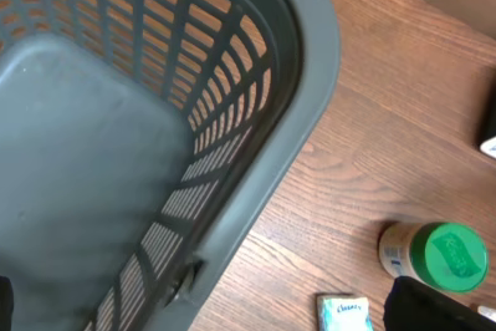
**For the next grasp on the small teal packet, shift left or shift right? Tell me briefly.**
Easy: right.

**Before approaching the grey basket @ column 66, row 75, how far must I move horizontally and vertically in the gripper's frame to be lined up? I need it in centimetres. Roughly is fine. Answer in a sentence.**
Shift 14 centimetres left and 5 centimetres down.

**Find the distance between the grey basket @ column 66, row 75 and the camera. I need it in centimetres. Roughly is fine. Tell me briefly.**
Somewhere near 44 centimetres.

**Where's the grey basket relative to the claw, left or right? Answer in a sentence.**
I'm going with left.

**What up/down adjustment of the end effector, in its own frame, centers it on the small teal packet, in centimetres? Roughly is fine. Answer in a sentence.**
It's 27 centimetres down.

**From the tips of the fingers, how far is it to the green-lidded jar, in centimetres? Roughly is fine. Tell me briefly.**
Roughly 37 centimetres.

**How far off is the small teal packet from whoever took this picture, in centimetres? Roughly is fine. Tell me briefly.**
Maybe 42 centimetres.

